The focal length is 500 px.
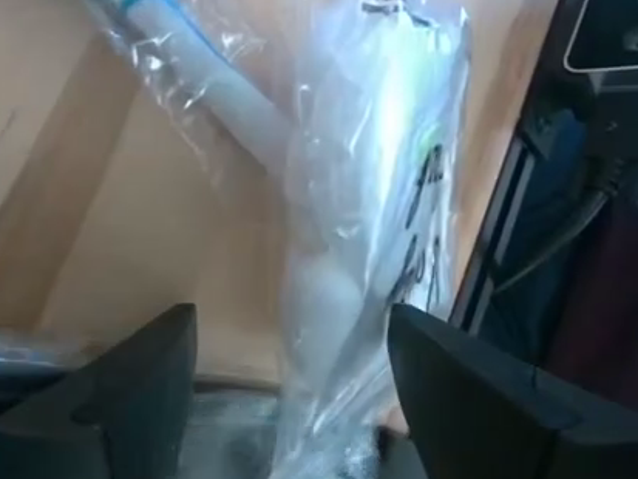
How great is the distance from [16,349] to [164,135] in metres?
0.051

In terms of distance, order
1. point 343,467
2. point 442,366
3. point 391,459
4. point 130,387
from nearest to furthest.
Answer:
point 130,387
point 442,366
point 343,467
point 391,459

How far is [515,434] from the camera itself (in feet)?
0.222

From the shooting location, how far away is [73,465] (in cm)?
4.6

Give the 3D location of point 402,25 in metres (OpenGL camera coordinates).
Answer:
(0.016, 0.042, -0.101)

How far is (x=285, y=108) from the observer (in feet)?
0.396

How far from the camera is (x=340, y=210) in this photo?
4.00 inches

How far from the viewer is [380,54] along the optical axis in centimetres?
9.9

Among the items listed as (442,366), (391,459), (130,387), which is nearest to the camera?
(130,387)

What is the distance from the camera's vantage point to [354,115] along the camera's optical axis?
98 millimetres

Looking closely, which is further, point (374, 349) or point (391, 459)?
point (391, 459)

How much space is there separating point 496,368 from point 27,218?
0.270 ft

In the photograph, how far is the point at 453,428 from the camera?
0.270 feet

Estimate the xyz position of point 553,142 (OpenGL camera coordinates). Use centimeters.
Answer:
(8.9, 3.7, -20.4)

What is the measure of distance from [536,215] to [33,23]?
0.580 ft

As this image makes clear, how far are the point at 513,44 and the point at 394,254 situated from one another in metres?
0.119

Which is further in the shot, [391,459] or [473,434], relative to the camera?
[391,459]

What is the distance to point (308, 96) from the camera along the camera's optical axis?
98 mm

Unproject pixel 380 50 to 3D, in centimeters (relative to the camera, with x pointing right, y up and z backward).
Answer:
(1.2, 3.6, -9.9)

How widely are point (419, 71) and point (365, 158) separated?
23 mm

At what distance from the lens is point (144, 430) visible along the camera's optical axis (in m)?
0.067

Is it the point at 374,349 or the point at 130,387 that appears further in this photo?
the point at 374,349

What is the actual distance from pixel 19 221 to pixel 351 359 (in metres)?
0.074
